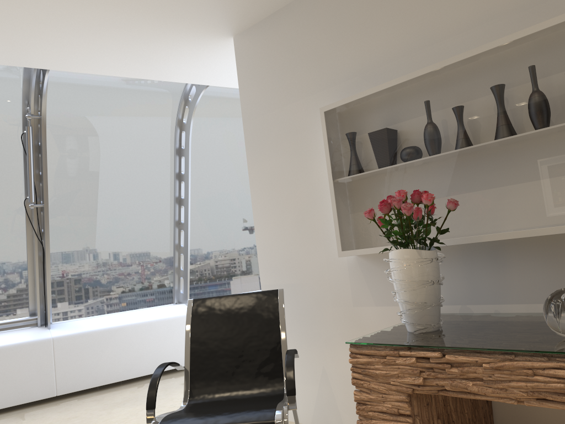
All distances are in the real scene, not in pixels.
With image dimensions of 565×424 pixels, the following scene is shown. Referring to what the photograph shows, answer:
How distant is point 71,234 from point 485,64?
180 inches

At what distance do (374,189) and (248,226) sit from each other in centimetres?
396

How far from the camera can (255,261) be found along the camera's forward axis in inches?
264

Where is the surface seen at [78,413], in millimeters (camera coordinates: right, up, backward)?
(-1811, -1781, -4334)

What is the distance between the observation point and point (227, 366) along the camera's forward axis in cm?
290

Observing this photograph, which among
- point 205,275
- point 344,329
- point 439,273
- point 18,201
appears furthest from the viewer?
point 205,275

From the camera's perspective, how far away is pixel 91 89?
507 cm

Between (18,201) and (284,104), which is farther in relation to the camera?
(18,201)

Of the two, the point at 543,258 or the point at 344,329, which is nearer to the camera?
the point at 543,258

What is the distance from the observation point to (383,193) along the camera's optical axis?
2709 mm

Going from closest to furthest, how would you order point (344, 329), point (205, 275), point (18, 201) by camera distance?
1. point (344, 329)
2. point (18, 201)
3. point (205, 275)

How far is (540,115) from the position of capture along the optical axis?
2145 mm

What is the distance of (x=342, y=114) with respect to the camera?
2895 millimetres

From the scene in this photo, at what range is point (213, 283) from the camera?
641 centimetres

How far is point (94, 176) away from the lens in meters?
5.41

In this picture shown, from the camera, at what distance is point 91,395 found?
16.2ft

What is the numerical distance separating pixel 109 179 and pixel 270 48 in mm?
2816

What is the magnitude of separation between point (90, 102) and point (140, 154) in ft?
2.59

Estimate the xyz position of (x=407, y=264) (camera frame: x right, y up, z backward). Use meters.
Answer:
(0.55, -0.23, -2.15)

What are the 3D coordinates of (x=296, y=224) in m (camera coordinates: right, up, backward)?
(0.10, -0.09, -3.39)

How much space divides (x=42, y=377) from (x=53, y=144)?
7.73 ft

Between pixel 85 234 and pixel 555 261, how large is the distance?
185 inches

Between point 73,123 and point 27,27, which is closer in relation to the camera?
point 27,27
